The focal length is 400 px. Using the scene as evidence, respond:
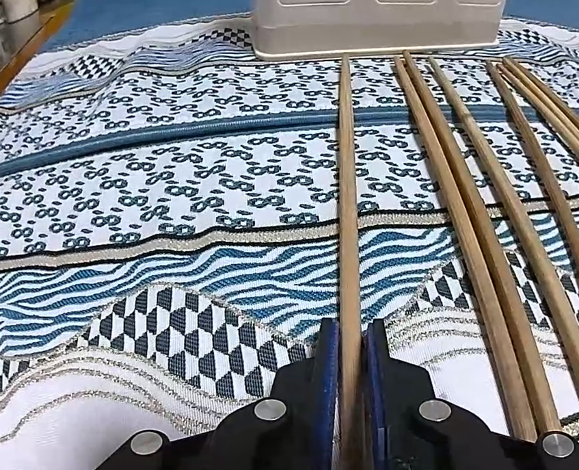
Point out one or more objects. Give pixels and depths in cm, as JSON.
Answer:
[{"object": "patterned blue-and-white cloth", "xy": [154, 175], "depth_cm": 18.1}]

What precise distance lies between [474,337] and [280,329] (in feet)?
0.218

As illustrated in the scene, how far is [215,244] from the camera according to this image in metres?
0.154

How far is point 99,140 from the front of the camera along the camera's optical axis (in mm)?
194

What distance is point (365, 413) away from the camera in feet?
0.364

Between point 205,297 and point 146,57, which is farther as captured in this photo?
point 146,57

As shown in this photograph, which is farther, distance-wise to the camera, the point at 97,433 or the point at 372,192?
the point at 372,192

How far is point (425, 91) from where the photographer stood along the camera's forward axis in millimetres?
205

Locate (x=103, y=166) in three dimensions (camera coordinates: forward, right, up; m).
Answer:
(0.187, -0.096, 0.034)

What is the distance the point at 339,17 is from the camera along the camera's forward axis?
0.742 ft

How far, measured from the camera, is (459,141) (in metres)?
0.188

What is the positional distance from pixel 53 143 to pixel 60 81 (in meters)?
0.089

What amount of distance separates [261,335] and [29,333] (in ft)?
0.313

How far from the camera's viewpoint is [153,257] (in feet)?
0.498

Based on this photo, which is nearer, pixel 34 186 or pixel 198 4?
pixel 34 186

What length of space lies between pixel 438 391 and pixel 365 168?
0.101 metres

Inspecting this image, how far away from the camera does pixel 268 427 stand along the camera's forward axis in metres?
0.074

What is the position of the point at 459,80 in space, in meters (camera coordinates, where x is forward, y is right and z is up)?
(0.223, 0.104, 0.098)
